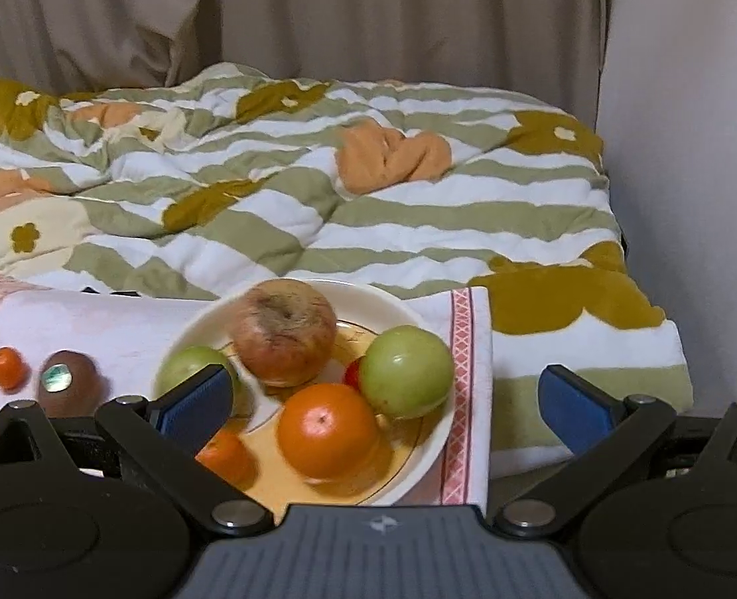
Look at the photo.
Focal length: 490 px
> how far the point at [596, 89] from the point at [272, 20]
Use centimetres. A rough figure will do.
approx. 93 cm
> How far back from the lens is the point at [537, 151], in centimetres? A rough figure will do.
approx. 91 cm
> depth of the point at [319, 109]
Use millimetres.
approx. 1078 mm
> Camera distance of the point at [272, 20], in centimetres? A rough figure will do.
approx. 125 cm
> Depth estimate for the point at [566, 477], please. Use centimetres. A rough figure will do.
approx. 7 cm
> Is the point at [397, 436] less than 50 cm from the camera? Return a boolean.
true
